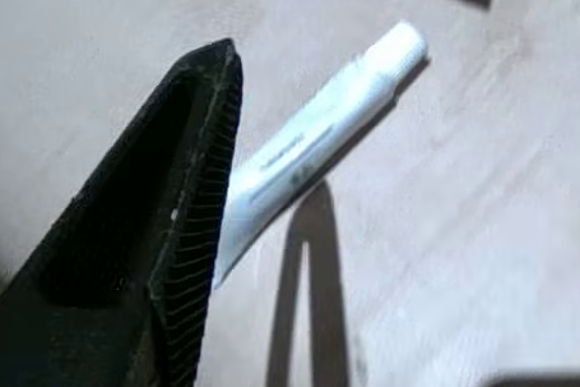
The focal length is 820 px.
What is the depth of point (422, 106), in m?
0.185
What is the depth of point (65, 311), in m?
0.072
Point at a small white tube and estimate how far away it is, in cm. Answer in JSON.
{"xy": [312, 141], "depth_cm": 17.6}
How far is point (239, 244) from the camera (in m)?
0.176
